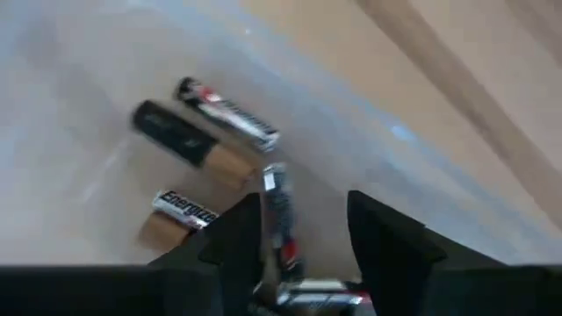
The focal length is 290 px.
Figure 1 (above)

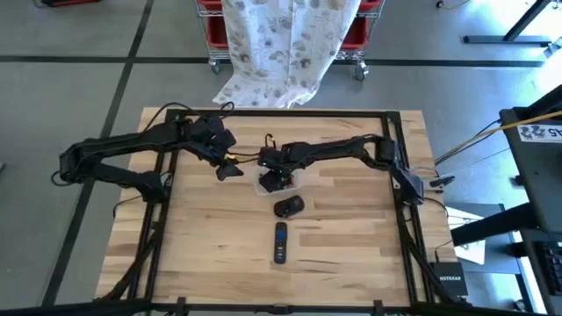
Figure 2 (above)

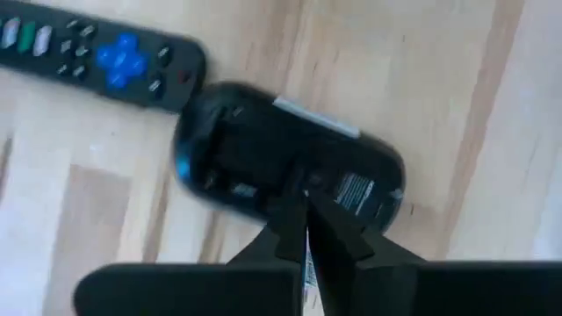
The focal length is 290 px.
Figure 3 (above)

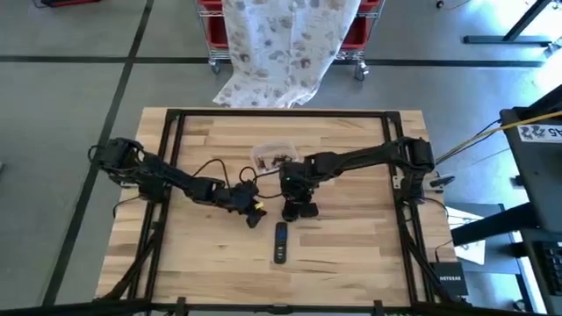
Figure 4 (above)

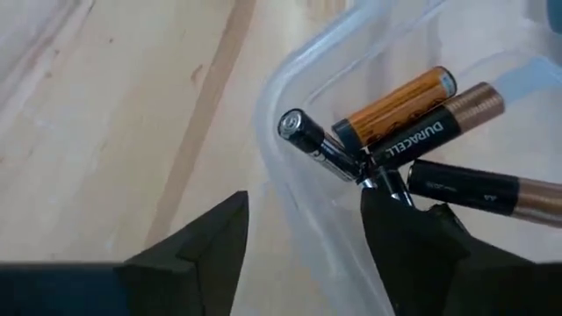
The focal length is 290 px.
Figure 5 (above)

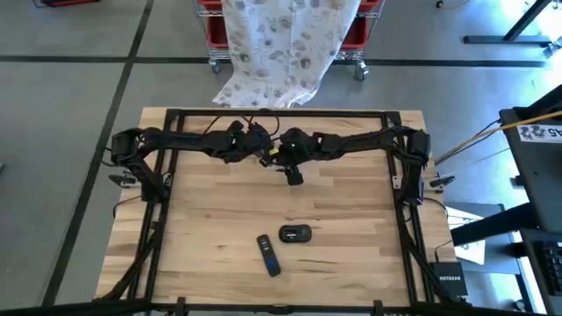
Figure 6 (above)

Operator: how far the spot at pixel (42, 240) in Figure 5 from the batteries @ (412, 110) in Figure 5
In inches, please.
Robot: 7.3
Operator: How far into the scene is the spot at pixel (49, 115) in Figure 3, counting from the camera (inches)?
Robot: 6.9
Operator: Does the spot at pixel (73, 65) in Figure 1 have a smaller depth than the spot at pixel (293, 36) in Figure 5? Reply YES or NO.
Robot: YES
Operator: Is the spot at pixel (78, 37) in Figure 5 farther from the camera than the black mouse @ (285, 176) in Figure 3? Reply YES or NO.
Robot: YES
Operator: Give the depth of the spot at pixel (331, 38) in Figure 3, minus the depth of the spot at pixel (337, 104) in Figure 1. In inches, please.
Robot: 1.6
